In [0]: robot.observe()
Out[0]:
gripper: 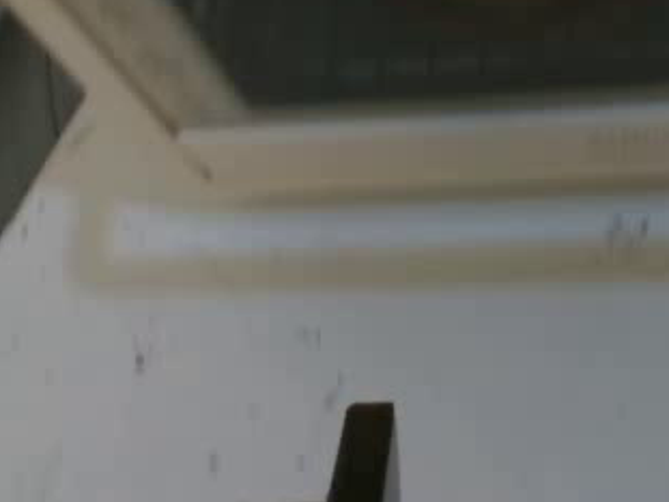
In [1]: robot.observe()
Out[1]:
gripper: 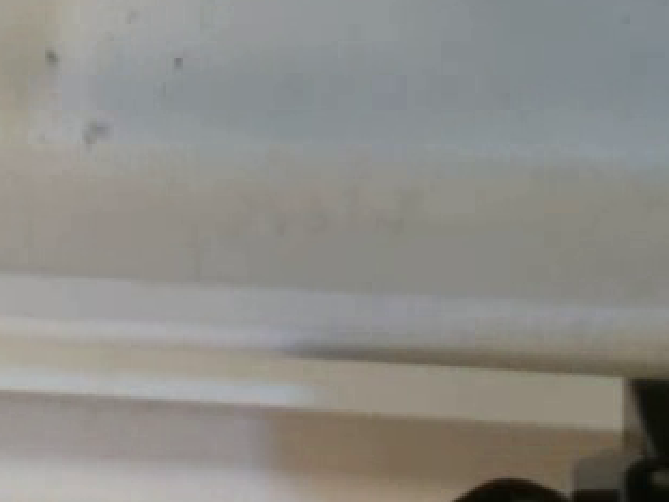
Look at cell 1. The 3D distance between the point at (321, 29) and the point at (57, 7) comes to 8.4 centimeters.
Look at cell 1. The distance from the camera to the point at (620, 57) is 35.8 centimeters.
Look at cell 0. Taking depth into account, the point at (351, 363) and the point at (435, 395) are 4.2 centimeters apart.
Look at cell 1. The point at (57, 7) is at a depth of 40.5 centimeters.
